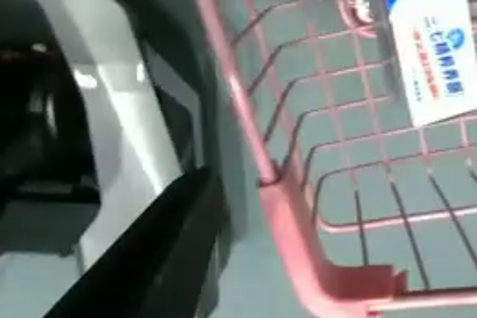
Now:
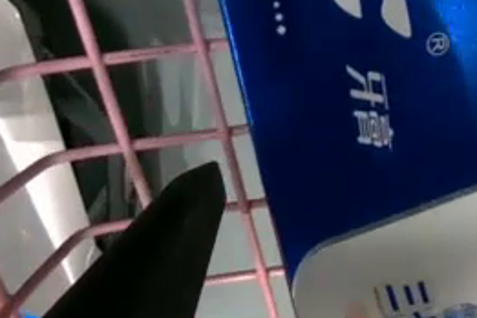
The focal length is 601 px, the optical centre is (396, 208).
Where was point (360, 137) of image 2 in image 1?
out of view
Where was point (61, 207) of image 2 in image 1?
[161, 160]
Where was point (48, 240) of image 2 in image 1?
[151, 186]
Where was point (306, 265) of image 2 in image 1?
[396, 4]
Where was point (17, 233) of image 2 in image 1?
[129, 184]
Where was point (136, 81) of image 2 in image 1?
[197, 68]
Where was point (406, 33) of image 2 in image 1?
out of view
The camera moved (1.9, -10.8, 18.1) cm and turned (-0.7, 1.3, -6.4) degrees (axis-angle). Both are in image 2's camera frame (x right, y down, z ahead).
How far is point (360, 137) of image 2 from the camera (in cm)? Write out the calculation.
Same point in image 1: out of view, so can't triangulate
Depth ≈ 9.1 cm
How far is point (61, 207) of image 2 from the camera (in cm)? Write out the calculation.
Same point in image 1: (161, 160)
Lens distortion: small
Corrected for the turn = (161, 160) rotated by (0.7, -1.3, 6.4) degrees = (152, 125)
Disparity in x = 152 - 61 = 91 px
Pixels from centre = 152 - 396 = -244 px
Depth = (focal length × move right - pixels from centre × move ahead) / disparity = (601 × 1.9 - (-244) × 18.1) / 91 = (1141.9 - (-4416.4)) / 91 = 5558.3 / 91 = 61.1 cm
